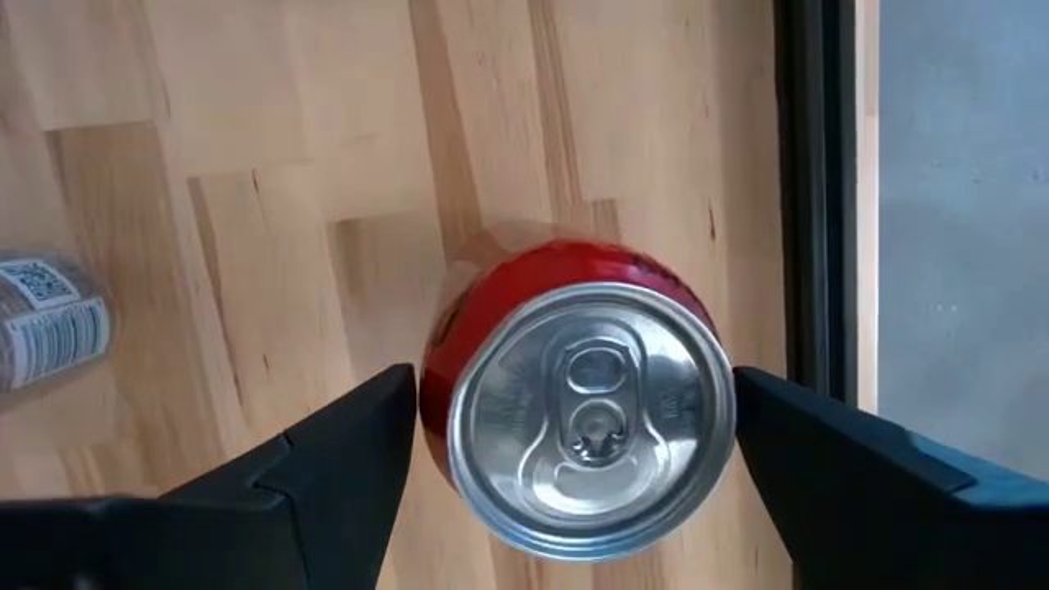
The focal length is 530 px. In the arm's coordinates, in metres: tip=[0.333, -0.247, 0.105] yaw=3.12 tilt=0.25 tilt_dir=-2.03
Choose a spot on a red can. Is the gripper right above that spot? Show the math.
Red can: at (584, 417)
Going straight down, the gripper lands at: (585, 386)
Error right in the image ≈ -0.004 m
Error up in the image ≈ -0.001 m
Image right, in the arm's axes = (cos(yaw), sin(yaw)) = (cos(3.12), sin(3.12)) = (-1.000, 0.022)
Image up, in the arm's axes = (-sin(yaw), cos(yaw)) = (-0.022, -1.000)
Move = error right × image right + error up × image up = -0.004 × (-1.000, 0.022) + (-0.001) × (-0.022, -1.000) = (0.004, 0.001) m
Target = tip + move = (0.333, -0.247) + (0.004, 0.001) = (0.337, -0.246) m
Length of the move = √(0.004² + 0.001²) = 0.004 m
Lined up (within 0.02 m)? 0.004 < 0.02, so yes
